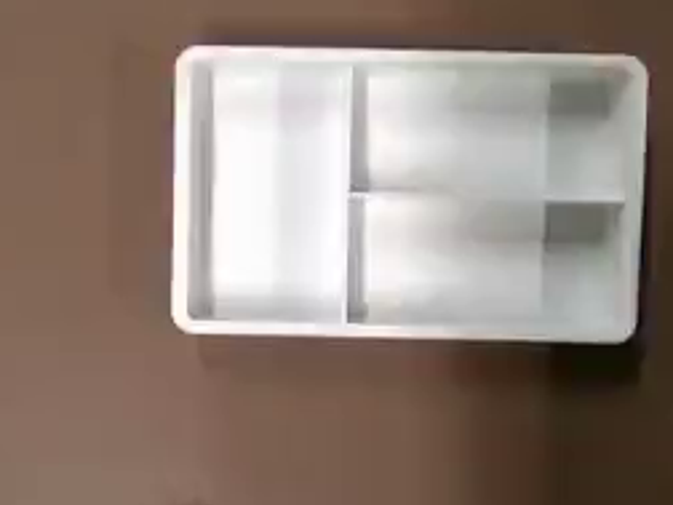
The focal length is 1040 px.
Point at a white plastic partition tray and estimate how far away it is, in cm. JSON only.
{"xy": [375, 193], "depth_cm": 55.2}
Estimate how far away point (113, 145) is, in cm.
55.7
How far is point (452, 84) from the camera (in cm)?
54.9
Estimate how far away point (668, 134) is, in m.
0.549
